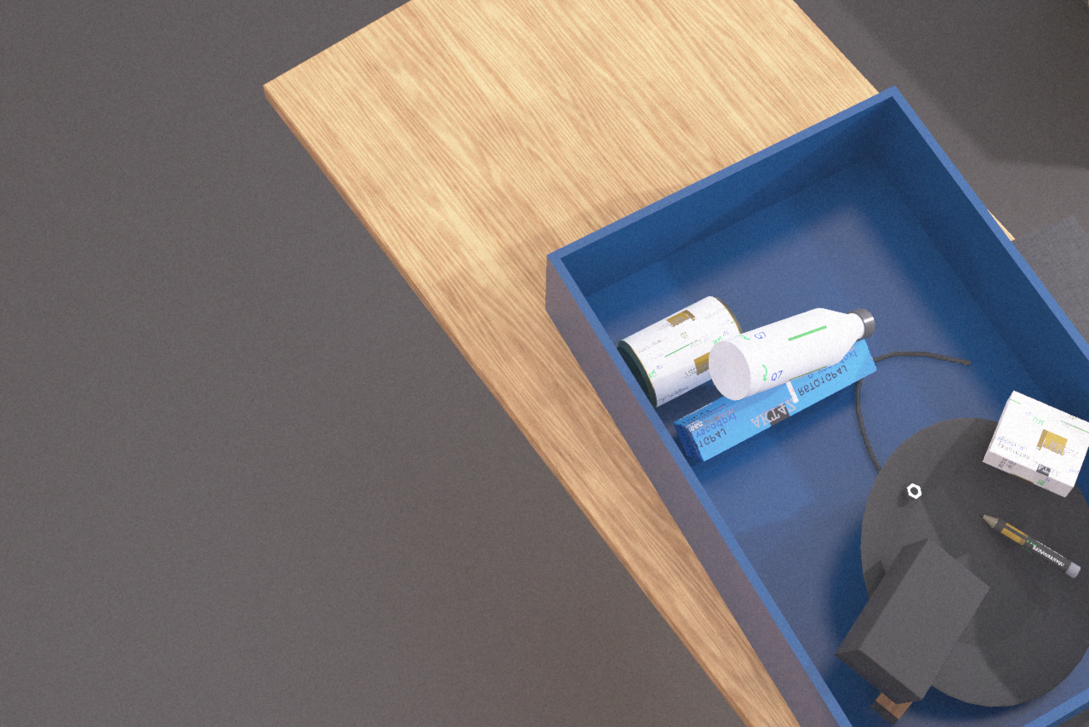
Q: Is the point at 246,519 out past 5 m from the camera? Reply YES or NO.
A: NO.
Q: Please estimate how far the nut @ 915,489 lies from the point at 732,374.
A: It's about 0.2 m.
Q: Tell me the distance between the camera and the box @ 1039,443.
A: The box @ 1039,443 sits about 1.6 m away.
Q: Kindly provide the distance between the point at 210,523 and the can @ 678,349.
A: Roughly 1.1 m in a straight line.
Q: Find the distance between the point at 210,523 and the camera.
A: I'd estimate 2.5 m.
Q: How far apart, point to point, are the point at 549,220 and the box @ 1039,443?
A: They're about 0.5 m apart.
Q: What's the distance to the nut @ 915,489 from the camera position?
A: It's 1.6 m away.
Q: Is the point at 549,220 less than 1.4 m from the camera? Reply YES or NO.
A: NO.
